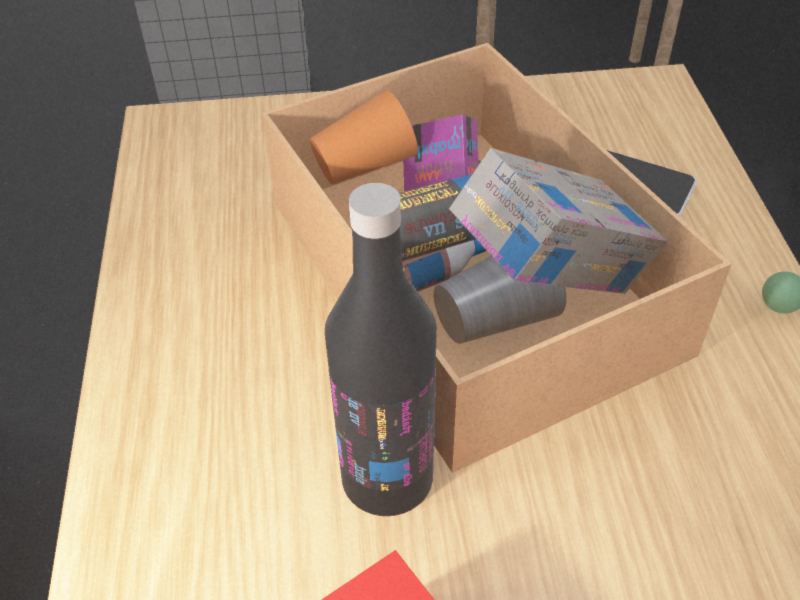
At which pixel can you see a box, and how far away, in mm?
[442, 151], 890 mm

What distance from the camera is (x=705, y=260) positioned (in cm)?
76.3

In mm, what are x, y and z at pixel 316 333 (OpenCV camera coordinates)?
(-79, 32, 854)

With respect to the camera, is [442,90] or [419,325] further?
[442,90]

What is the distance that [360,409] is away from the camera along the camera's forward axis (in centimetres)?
62.1

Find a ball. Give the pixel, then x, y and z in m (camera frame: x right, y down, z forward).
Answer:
(782,292), at (0.353, -0.007, 0.837)

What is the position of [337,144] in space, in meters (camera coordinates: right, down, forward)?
(-0.059, -0.146, 0.851)

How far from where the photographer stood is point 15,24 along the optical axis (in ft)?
8.214

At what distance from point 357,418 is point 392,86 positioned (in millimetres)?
435

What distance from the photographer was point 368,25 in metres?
2.474

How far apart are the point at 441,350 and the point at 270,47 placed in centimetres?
148.4

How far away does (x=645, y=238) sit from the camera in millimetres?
771

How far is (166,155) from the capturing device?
1039 mm

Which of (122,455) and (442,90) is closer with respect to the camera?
(122,455)

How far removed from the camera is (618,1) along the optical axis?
2541mm

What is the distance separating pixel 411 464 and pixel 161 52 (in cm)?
168.8

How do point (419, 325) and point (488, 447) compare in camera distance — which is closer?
point (419, 325)

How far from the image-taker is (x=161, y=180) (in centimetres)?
100.9

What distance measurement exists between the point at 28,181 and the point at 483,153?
1.385 meters
